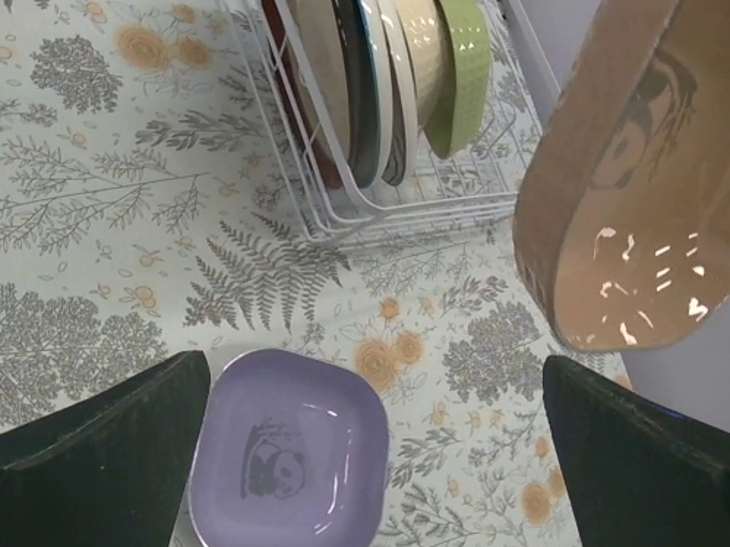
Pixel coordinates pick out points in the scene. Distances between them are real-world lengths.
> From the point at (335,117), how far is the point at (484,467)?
About 13.4 inches.
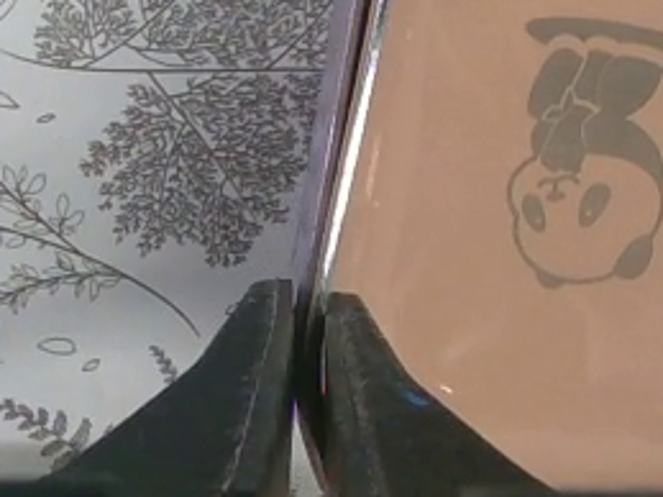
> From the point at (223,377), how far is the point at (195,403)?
About 0.3 inches.
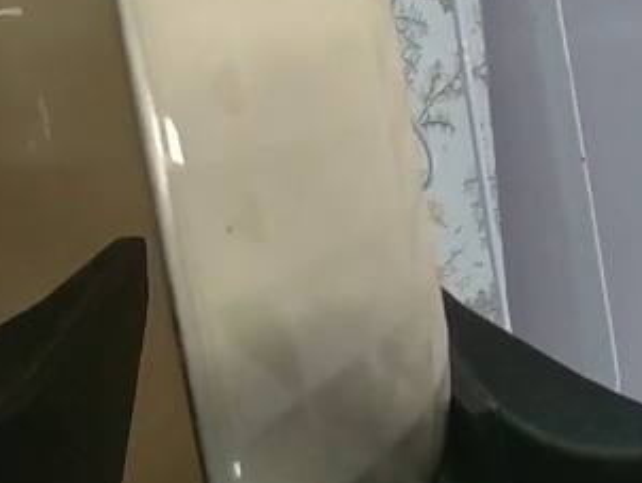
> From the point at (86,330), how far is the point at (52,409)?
About 0.7 inches.
